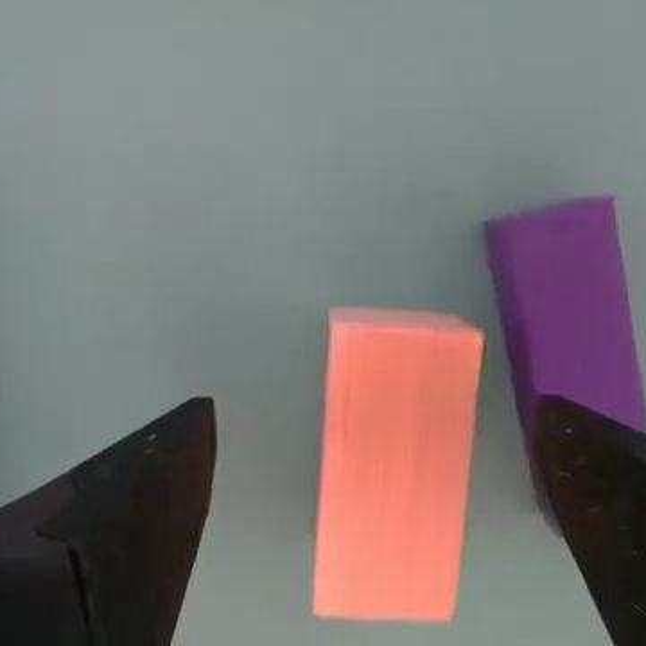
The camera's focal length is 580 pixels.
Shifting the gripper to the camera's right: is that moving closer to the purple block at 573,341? yes
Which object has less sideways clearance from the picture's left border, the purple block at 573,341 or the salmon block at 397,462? the salmon block
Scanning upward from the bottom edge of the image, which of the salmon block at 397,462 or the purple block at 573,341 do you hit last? the purple block
